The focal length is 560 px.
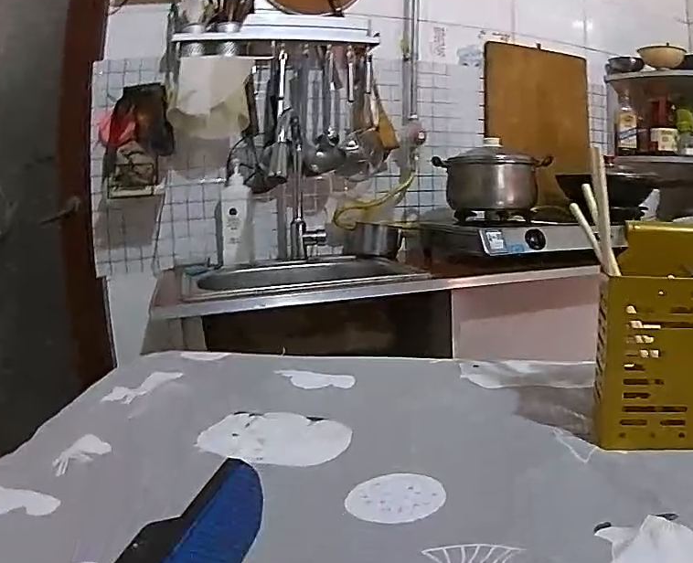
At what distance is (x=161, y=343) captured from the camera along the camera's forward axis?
1.55 metres

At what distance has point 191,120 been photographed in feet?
4.52

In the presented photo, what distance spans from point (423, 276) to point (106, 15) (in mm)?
1186

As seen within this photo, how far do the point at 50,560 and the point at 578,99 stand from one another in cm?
204.4

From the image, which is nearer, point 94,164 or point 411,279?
point 411,279

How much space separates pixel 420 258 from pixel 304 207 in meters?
0.37

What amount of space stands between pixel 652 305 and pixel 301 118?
53.26 inches

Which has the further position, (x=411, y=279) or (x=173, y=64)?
(x=173, y=64)

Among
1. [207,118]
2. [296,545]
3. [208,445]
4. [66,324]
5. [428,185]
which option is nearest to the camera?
[296,545]

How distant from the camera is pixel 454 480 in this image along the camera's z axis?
0.35m

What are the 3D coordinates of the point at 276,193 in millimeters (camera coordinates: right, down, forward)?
(-205, -249, 1600)

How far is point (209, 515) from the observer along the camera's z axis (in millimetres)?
95

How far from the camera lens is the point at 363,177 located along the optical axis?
5.406 ft

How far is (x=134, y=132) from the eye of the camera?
142.3 cm

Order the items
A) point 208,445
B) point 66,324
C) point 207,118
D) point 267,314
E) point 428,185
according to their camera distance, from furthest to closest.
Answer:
point 428,185 > point 66,324 > point 207,118 > point 267,314 > point 208,445

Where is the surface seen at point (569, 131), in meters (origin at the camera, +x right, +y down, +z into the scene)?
(0.771, -0.548, 1.854)

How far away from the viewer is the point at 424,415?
45.2 centimetres

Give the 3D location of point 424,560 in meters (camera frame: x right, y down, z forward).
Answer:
(0.034, 0.144, 0.265)

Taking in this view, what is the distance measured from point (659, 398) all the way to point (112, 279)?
4.848 ft

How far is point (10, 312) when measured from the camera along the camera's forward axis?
1.47 metres

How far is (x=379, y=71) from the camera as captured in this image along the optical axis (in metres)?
1.65

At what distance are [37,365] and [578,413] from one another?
157.1 centimetres

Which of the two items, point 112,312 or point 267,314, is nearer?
point 267,314
